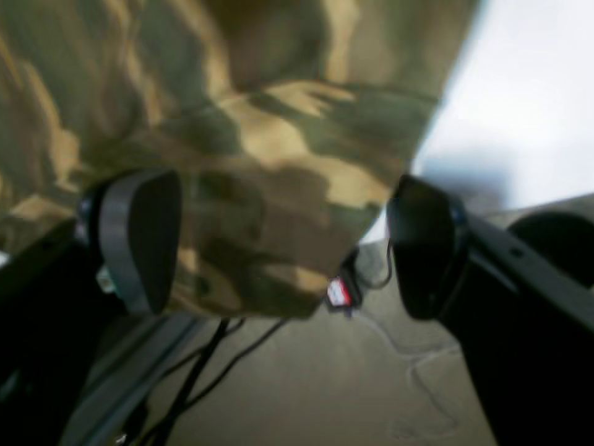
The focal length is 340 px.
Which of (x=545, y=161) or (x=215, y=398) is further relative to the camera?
(x=215, y=398)

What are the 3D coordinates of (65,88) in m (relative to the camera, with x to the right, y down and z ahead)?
(-0.095, -0.055, 0.134)

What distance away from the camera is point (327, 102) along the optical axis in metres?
0.11

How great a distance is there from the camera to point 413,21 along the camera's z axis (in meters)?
0.09

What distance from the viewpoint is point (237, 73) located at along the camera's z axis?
11.2 centimetres

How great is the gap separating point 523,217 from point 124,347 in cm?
78.5

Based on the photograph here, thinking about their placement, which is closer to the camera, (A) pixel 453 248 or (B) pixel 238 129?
(A) pixel 453 248

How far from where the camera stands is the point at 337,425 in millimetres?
1185

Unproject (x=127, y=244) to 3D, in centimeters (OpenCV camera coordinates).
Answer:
(-3.5, 0.4, 6.8)

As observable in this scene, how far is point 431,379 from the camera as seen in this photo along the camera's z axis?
3.313 feet

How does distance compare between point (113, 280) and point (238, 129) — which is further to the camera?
point (238, 129)

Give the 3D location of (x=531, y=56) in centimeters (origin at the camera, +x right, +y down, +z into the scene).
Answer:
(6.0, -4.3, 9.0)

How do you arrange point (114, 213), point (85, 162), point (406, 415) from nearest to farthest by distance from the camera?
point (114, 213), point (85, 162), point (406, 415)

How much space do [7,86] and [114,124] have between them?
5.6cm

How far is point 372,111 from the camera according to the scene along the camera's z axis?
0.343ft

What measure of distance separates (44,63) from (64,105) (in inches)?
0.66

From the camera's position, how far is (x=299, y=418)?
1.23 metres

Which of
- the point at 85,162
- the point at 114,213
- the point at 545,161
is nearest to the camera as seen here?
the point at 114,213

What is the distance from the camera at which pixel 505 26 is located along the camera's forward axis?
89 millimetres

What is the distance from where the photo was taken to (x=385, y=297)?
36.93 inches

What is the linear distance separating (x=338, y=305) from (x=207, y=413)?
2.936 ft

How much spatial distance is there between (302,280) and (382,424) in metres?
1.22

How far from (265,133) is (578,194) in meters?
0.10
